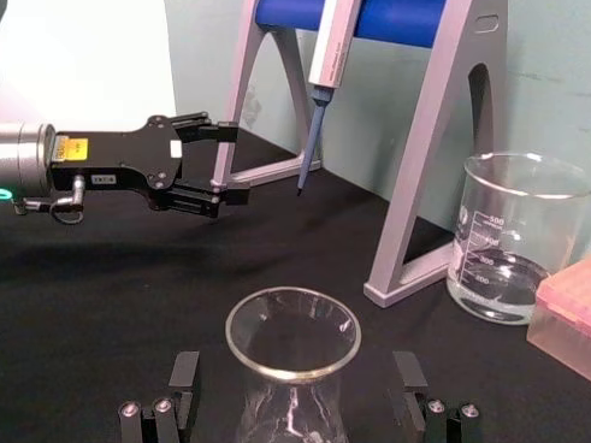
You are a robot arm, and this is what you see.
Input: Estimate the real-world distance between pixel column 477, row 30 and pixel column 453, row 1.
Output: 27 mm
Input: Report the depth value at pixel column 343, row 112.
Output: 619 mm
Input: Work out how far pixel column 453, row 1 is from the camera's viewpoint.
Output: 331 mm
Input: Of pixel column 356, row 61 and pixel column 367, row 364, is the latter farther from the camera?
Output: No
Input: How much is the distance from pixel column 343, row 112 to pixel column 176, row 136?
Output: 299 mm
